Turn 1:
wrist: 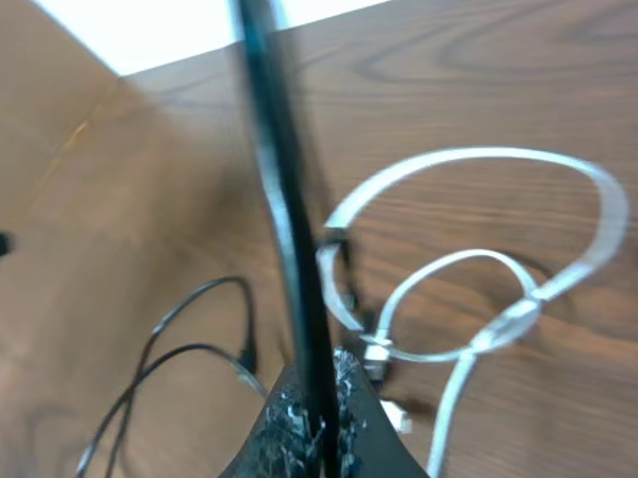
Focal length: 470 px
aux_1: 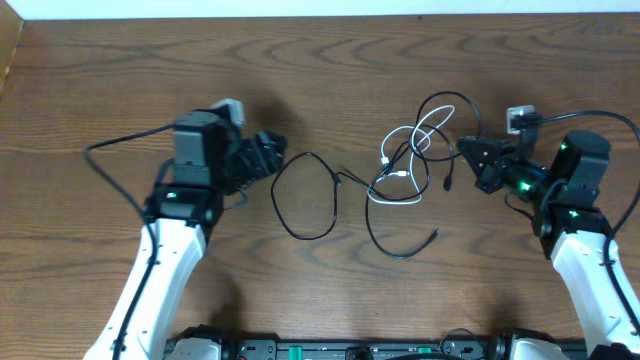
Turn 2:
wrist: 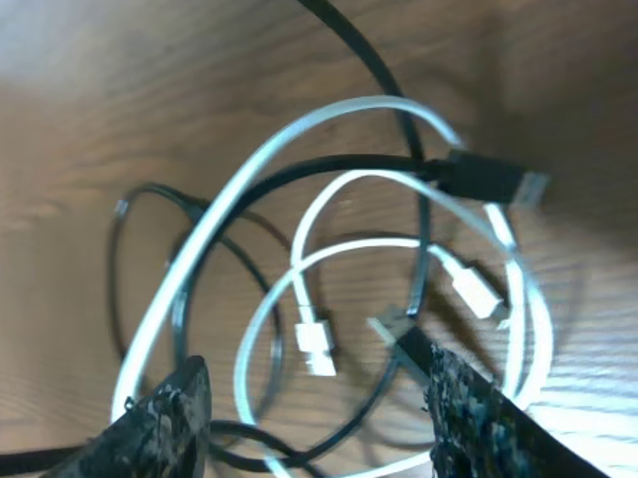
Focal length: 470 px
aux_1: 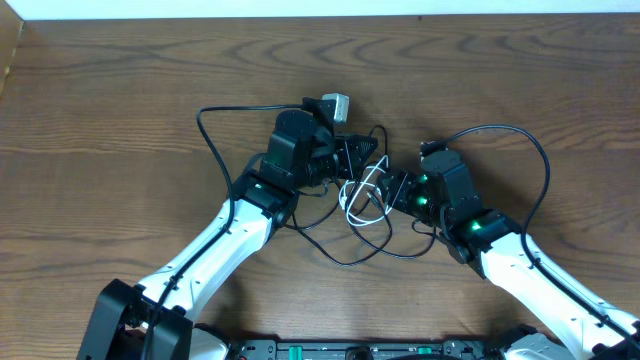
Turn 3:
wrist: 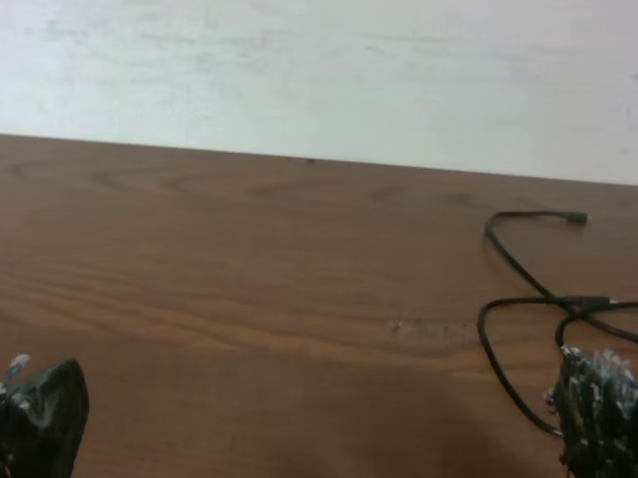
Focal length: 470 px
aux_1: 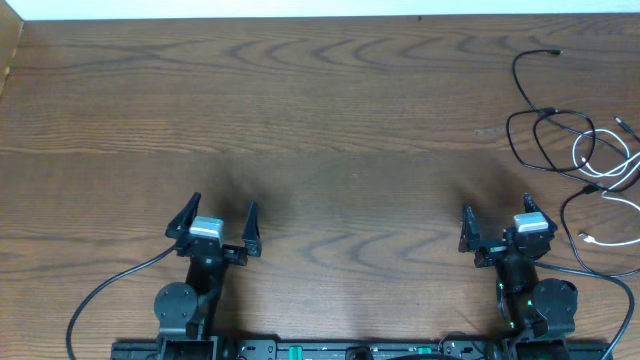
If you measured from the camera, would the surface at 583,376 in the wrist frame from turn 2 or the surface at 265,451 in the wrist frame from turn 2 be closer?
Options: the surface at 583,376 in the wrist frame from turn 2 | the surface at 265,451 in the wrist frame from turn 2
the surface at 583,376 in the wrist frame from turn 2
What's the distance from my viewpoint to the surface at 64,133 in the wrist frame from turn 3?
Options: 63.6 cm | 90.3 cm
63.6 cm
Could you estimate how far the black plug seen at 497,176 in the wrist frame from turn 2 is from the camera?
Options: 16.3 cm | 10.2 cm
16.3 cm
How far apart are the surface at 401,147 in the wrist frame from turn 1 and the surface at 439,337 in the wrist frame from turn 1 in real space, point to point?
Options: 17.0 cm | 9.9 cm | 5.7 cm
17.0 cm
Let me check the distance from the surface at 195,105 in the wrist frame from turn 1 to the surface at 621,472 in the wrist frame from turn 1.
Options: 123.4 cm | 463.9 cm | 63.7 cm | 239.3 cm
63.7 cm
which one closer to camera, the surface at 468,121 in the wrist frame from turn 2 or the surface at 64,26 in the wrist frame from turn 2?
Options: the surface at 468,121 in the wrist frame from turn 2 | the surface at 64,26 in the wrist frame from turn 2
the surface at 468,121 in the wrist frame from turn 2
